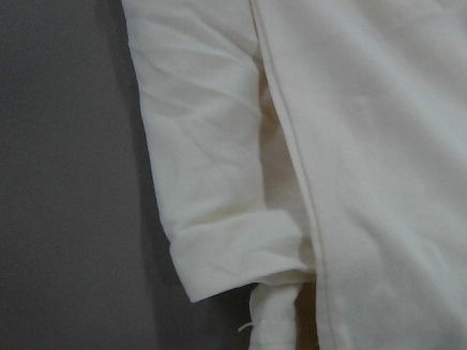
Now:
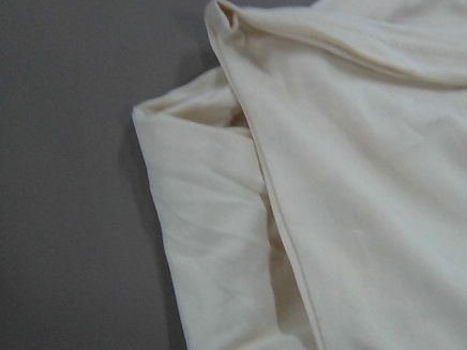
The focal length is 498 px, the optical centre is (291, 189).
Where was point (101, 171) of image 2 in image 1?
[72, 20]
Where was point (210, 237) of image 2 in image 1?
[192, 93]
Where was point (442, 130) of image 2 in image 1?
[464, 5]
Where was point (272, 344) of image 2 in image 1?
[257, 214]
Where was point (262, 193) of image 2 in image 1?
[256, 55]
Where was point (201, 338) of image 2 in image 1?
[176, 203]
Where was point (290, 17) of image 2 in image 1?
out of view
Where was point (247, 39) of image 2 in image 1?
out of view
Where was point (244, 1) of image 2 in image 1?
out of view
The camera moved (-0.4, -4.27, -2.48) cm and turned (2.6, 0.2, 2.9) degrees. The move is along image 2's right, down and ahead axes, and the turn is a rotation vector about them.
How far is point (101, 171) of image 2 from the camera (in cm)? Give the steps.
Same point in image 1: (72, 20)
Lens distortion: small
With the camera's turn undone = (72, 20) rotated by (-2.6, -0.2, -2.9) degrees = (65, 56)
Disparity in y = 56 - 171 = -115 px
Pixels from centre = 56 - 189 = -133 px
Depth = (focal length · move down - pixels from centre · move ahead) / disparity = (498 · (-4.27) - (-133) · (-2.48)) / (-115) = (-2126.46 - 329.84) / (-115) = -2456.3 / (-115) = 21.4 cm
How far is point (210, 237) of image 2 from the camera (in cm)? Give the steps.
Same point in image 1: (192, 93)
Lens distortion: small
With the camera's turn undone = (192, 93) rotated by (-2.6, -0.2, -2.9) degrees = (187, 121)
Disparity in y = 121 - 237 = -116 px
Pixels from centre = 121 - 189 = -68 px
Depth = (focal length · move down - pixels from centre · move ahead) / disparity = (498 · (-4.27) - (-68) · (-2.48)) / (-116) = (-2126.46 - 168.64) / (-116) = -2295.1 / (-116) = 19.8 cm
